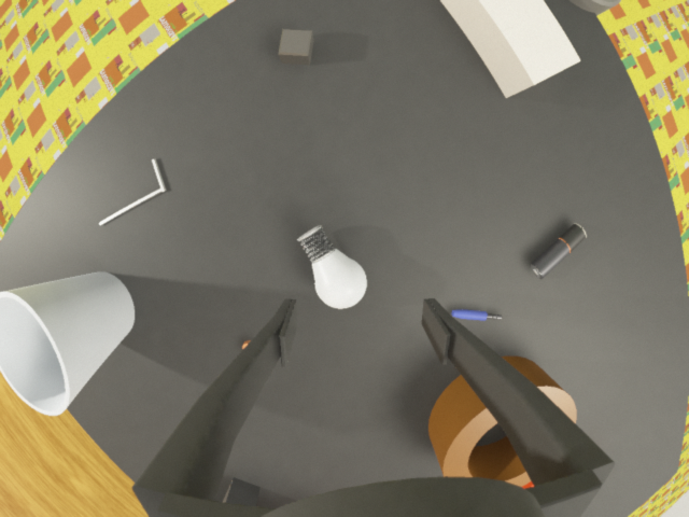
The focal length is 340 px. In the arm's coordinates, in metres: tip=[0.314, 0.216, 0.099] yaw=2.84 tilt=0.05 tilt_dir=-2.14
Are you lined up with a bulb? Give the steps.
Bulb: pixel (333, 270)
Spot straight below the gripper: (356, 294)
Error right in the image ~ -0.014 m
Error up in the image ~ 0.014 m
Image right, in the arm's axes = (cos(yaw), sin(yaw)) = (cos(2.84), sin(2.84)) = (-0.955, 0.297)
Image up, in the arm's axes = (-sin(yaw), cos(yaw)) = (-0.297, -0.955)
Move = error right * image right + error up * image up = -0.014 * (-0.955, 0.297) + 0.014 * (-0.297, -0.955) = (0.009, -0.018) m
Goal = tip + move = (0.314, 0.216) + (0.009, -0.018) = (0.323, 0.198) m
Length of the move = sqrt(0.009**2 + (-0.018)**2) = 0.02012 m
Lined up (within 0.02 m)? 0.02012 >= 0.02, so no
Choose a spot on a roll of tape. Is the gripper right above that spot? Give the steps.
Roll of tape: pixel (472, 419)
Spot straight below the gripper: (356, 294)
Error right in the image ~ 0.077 m
Error up in the image ~ -0.082 m
Image right, in the arm's axes = (cos(yaw), sin(yaw)) = (cos(2.84), sin(2.84)) = (-0.955, 0.297)
Image up, in the arm's axes = (-sin(yaw), cos(yaw)) = (-0.297, -0.955)
Move = error right * image right + error up * image up = 0.077 * (-0.955, 0.297) + (-0.082) * (-0.297, -0.955) = (-0.049, 0.101) m
Goal = tip + move = (0.314, 0.216) + (-0.049, 0.101) = (0.265, 0.317) m
Length of the move = sqrt((-0.049)**2 + 0.101**2) = 0.112 m
Lined up (within 0.02 m)? 0.112 >= 0.02, so no
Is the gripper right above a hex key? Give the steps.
Hex key: pixel (142, 199)
Spot straight below the gripper: (356, 294)
Error right in the image ~ -0.147 m
Error up in the image ~ 0.058 m
Image right, in the arm's axes = (cos(yaw), sin(yaw)) = (cos(2.84), sin(2.84)) = (-0.955, 0.297)
Image up, in the arm's axes = (-sin(yaw), cos(yaw)) = (-0.297, -0.955)
Move = error right * image right + error up * image up = -0.147 * (-0.955, 0.297) + 0.058 * (-0.297, -0.955) = (0.123, -0.099) m
Goal = tip + move = (0.314, 0.216) + (0.123, -0.099) = (0.437, 0.117) m
Length of the move = sqrt(0.123**2 + (-0.099)**2) = 0.158 m
Lined up (within 0.02 m)? 0.158 >= 0.02, so no
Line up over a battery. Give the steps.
Battery: pixel (558, 251)
Spot straight below the gripper: (356, 294)
Error right in the image ~ 0.146 m
Error up in the image ~ 0.023 m
Image right, in the arm's axes = (cos(yaw), sin(yaw)) = (cos(2.84), sin(2.84)) = (-0.955, 0.297)
Image up, in the arm's axes = (-sin(yaw), cos(yaw)) = (-0.297, -0.955)
Move = error right * image right + error up * image up = 0.146 * (-0.955, 0.297) + 0.023 * (-0.297, -0.955) = (-0.146, 0.021) m
Goal = tip + move = (0.314, 0.216) + (-0.146, 0.021) = (0.168, 0.237) m
Length of the move = sqrt((-0.146)**2 + 0.021**2) = 0.148 m
Lined up already (within 0.02 m)? 0.148 >= 0.02, so no
